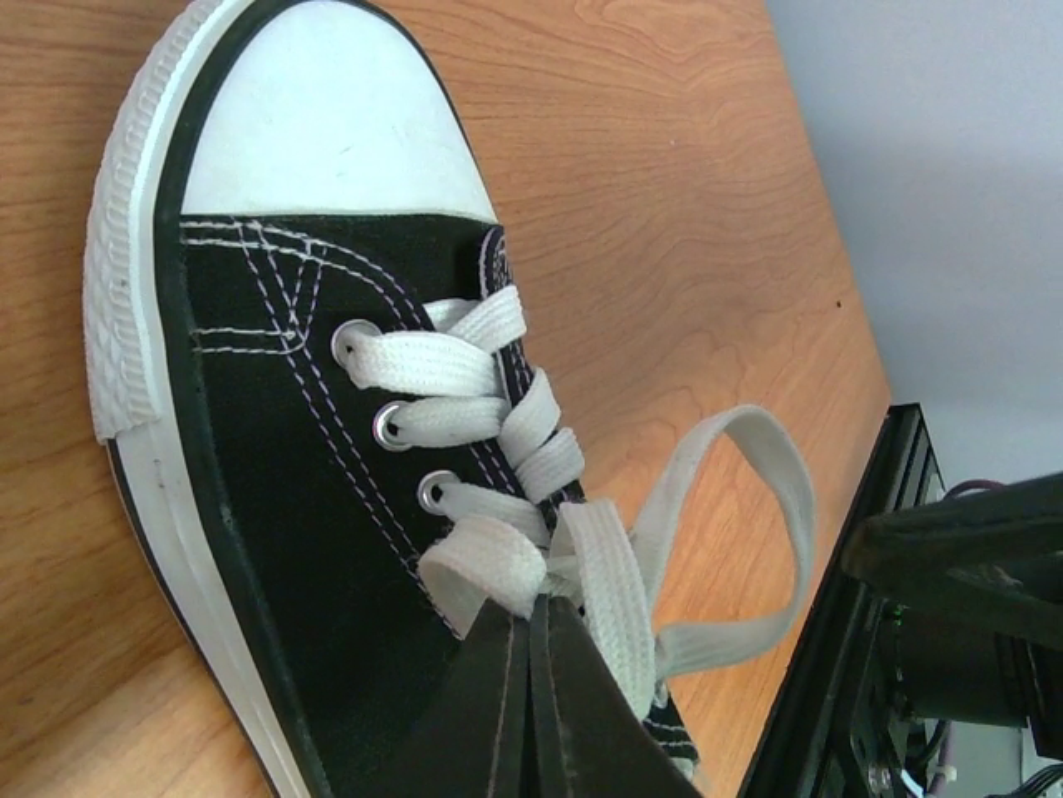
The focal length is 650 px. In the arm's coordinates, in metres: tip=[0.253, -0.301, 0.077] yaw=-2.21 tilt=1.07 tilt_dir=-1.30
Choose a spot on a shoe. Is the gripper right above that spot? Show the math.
Shoe: at (344, 461)
Spot straight below the gripper: (374, 634)
Offset right in the picture ~ -0.011 m
Offset up in the picture ~ 0.030 m
Picture right, in the arm's axes = (cos(yaw), sin(yaw)) = (cos(-2.21), sin(-2.21)) = (-0.597, -0.803)
Picture up, in the arm's axes = (-sin(yaw), cos(yaw)) = (0.803, -0.597)
Move = offset right * picture right + offset up * picture up = -0.011 * (-0.597, -0.803) + 0.030 * (0.803, -0.597) = (0.031, -0.009) m
Goal = tip + move = (0.253, -0.301) + (0.031, -0.009) = (0.284, -0.310) m
Length of the move = sqrt(0.031**2 + (-0.009)**2) = 0.032 m
Lined up (within 0.02 m)? 0.032 >= 0.02, so no
